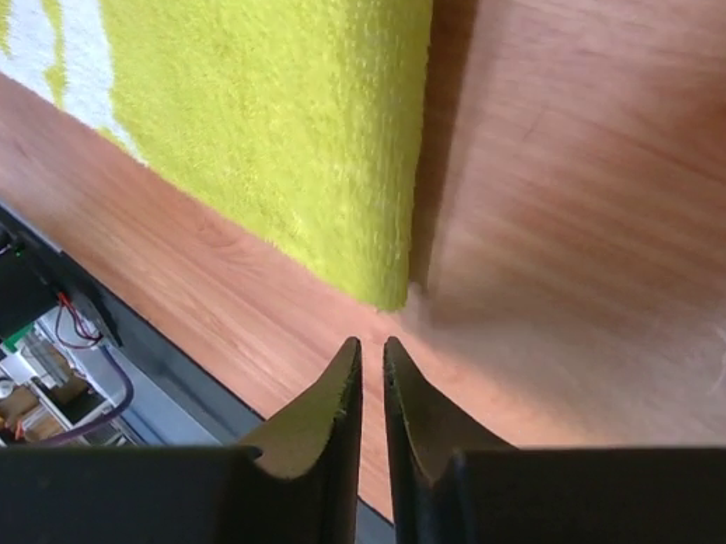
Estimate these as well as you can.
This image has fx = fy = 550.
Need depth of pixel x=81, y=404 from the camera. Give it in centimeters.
approx. 386.5 cm
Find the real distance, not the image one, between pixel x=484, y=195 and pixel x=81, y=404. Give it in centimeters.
approx. 436.9 cm
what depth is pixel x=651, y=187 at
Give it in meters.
approx. 0.081 m
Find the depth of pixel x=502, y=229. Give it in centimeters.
approx. 10.7 cm
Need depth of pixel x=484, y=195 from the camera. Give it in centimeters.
approx. 10.5 cm
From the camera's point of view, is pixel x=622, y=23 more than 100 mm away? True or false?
false
